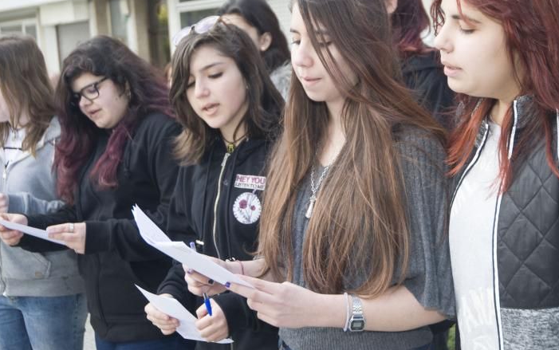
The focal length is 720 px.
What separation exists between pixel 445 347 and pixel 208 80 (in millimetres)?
1688

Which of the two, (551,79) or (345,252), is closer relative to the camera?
(551,79)

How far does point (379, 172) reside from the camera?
180cm

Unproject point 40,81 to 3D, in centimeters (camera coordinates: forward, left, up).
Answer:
(329, 109, 43)

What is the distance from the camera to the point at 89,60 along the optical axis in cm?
290

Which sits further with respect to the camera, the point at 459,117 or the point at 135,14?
the point at 135,14

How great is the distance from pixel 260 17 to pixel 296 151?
6.92 feet

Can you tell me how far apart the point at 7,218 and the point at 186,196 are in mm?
793

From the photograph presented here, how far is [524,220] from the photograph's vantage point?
1436 millimetres

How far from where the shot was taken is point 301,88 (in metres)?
2.09

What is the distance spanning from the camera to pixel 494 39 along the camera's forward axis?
150cm

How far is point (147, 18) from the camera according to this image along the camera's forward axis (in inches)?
571

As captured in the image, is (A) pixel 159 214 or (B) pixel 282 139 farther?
(A) pixel 159 214

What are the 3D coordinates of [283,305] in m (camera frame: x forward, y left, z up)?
(1.71, -0.01, -0.31)

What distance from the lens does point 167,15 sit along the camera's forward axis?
1390 cm

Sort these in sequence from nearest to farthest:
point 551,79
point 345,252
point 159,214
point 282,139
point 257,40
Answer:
point 551,79, point 345,252, point 282,139, point 159,214, point 257,40

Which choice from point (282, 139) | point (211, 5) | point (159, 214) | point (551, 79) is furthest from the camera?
point (211, 5)

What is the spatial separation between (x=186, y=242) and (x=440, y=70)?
118 centimetres

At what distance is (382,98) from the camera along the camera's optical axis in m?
1.89

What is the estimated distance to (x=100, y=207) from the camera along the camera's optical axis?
115 inches

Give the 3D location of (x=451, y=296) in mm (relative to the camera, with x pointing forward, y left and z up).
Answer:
(1758, -421, -298)

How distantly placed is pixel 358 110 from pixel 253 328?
759 millimetres

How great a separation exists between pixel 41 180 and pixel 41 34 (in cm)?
1484
